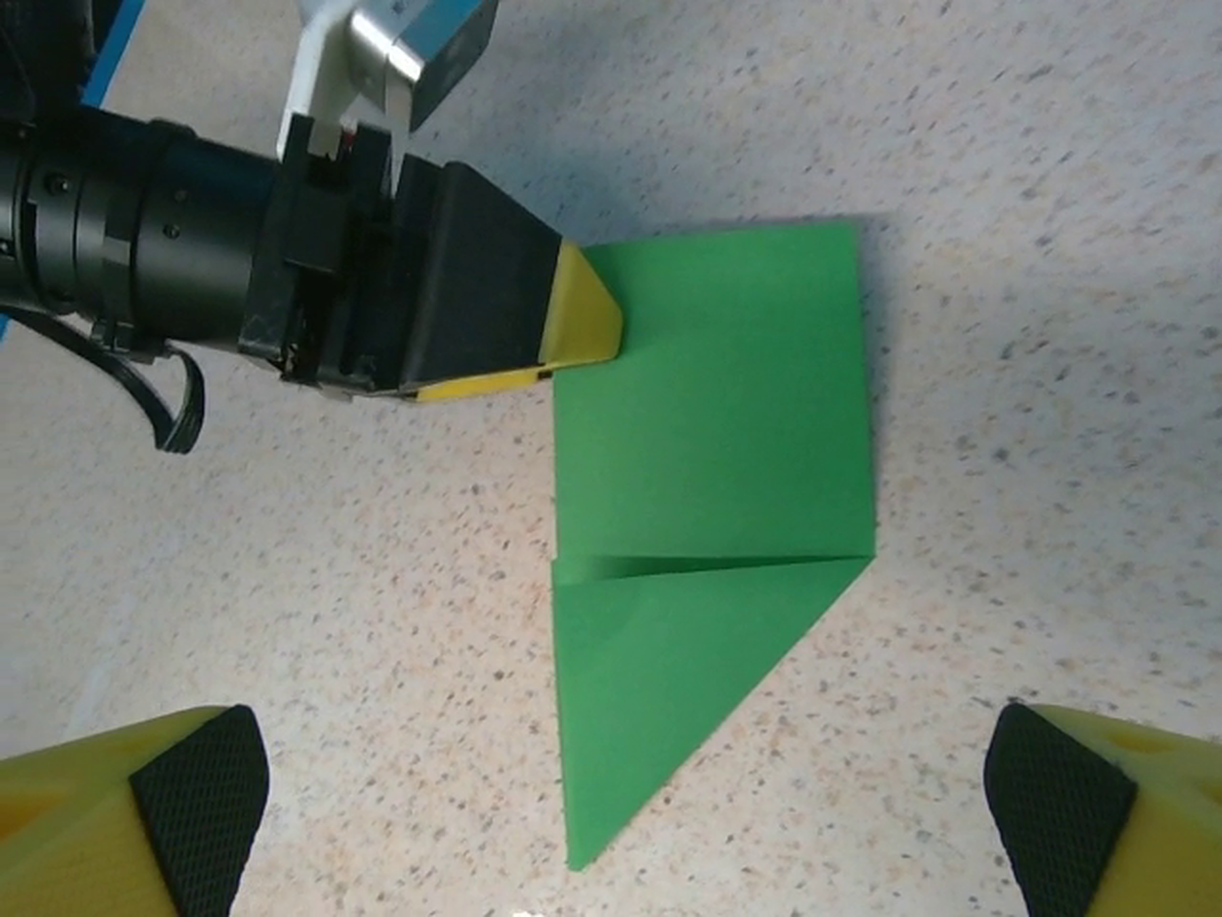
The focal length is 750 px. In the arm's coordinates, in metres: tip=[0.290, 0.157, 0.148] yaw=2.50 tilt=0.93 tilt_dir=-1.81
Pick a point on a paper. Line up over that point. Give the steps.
Paper: pixel (715, 476)
Spot straight below the gripper: (857, 745)
Gap right in the image ≈ -0.030 m
Gap up in the image ≈ 0.080 m
Image right, in the arm's axes = (cos(yaw), sin(yaw)) = (cos(2.50), sin(2.50)) = (-0.801, 0.598)
Image up, in the arm's axes = (-sin(yaw), cos(yaw)) = (-0.598, -0.801)
Move = gap right × image right + gap up × image up = -0.030 × (-0.801, 0.598) + 0.080 × (-0.598, -0.801) = (-0.024, -0.082) m
New position = tip + move = (0.290, 0.157) + (-0.024, -0.082) = (0.266, 0.075) m
Length of the move = √((-0.024)² + (-0.082)²) = 0.085 m
Lined up already (within 0.02 m)? 0.085 ≥ 0.02, so no
